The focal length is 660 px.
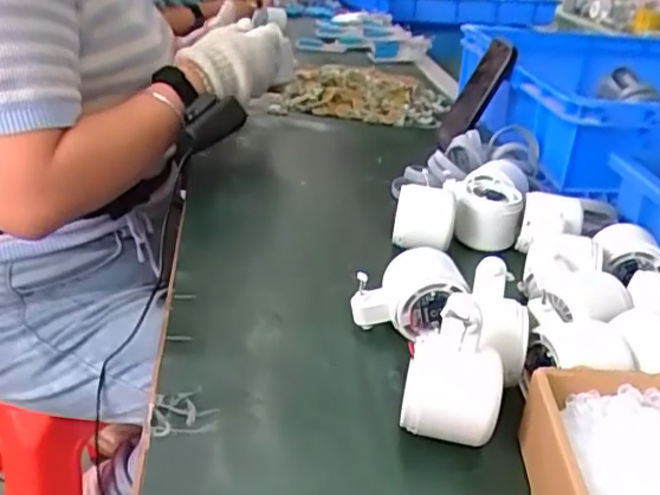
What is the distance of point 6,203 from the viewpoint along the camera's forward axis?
1.844 feet

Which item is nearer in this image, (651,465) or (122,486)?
(651,465)

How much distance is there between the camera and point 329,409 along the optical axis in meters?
0.427

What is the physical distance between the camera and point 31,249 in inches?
26.86

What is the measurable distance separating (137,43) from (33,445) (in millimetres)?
484

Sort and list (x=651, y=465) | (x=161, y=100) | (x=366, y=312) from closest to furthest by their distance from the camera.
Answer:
1. (x=651, y=465)
2. (x=366, y=312)
3. (x=161, y=100)

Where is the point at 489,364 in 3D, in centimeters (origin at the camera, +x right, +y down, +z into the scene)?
(9.3, 6.8, 38.9)

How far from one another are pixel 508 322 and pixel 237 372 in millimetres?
175

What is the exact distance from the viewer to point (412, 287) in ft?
1.545

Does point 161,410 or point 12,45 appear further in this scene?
point 12,45

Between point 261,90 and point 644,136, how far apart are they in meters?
0.453

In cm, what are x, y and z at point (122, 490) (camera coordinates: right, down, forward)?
(-27.8, 32.5, 88.5)

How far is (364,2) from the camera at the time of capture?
1724mm

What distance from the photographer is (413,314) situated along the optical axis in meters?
0.473

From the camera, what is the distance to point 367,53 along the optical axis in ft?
4.679

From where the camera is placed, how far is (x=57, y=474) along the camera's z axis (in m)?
0.809

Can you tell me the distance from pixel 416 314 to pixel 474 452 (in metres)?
0.112

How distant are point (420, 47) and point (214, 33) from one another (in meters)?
0.869

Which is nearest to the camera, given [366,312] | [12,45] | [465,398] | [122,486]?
[465,398]

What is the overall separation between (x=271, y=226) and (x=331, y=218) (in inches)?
2.84

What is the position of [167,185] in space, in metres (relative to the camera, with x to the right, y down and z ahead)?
(-0.183, -0.070, 0.743)

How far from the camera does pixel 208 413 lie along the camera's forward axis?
15.62 inches

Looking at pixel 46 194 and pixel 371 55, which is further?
pixel 371 55
